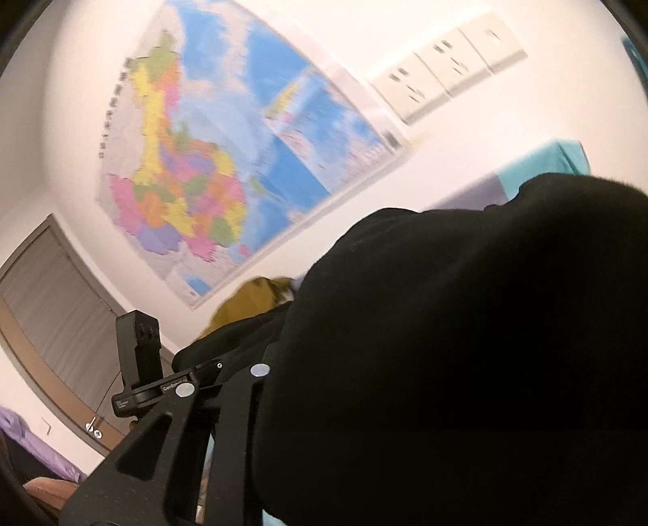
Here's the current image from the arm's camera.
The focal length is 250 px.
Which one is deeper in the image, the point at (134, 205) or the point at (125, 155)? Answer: the point at (134, 205)
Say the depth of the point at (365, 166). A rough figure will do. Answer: approx. 372 mm
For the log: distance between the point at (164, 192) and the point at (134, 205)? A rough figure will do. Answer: approx. 185 mm
